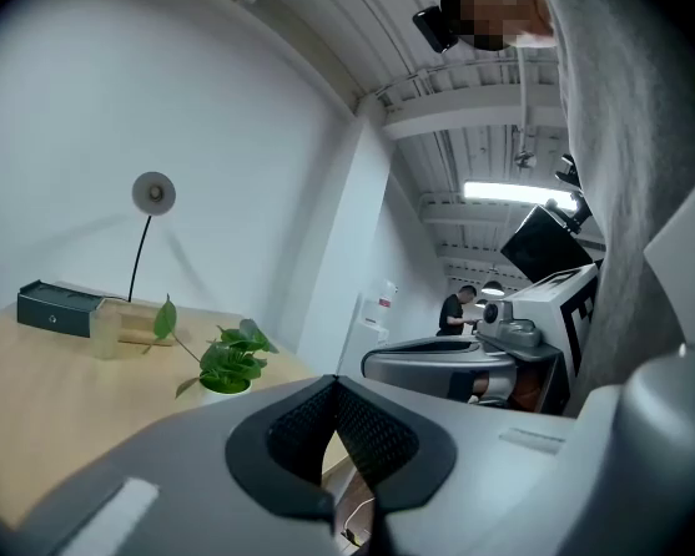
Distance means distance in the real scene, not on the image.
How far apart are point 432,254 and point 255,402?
426.7 centimetres

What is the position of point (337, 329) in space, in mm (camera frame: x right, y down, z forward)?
(-71, 384, 1358)

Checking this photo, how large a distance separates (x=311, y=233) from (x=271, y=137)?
0.681 meters

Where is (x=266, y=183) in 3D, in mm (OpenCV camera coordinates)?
(-478, -577, 1016)

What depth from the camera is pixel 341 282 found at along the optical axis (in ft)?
4.334

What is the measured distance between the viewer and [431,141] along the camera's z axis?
180.2 centimetres

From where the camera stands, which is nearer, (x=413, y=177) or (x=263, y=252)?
(x=263, y=252)

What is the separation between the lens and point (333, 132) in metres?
1.353

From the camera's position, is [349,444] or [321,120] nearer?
[349,444]

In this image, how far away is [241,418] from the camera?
5.5 cm

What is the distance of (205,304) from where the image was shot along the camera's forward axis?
0.827 metres

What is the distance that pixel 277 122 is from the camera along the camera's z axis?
3.202 ft

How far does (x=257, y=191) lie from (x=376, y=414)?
120.6 cm

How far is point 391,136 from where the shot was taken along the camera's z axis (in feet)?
5.091

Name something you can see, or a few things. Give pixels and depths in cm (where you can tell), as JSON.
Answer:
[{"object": "pale container", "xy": [105, 328]}, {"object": "person", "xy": [451, 311]}, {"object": "potted plant", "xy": [226, 360], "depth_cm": 24.7}, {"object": "pale wooden table", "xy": [18, 392]}, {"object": "desk lamp", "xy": [152, 193]}, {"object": "dark green box", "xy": [55, 307]}]

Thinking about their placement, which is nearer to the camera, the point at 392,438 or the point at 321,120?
the point at 392,438

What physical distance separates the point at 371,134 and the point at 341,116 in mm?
322

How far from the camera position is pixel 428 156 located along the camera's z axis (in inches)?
80.50
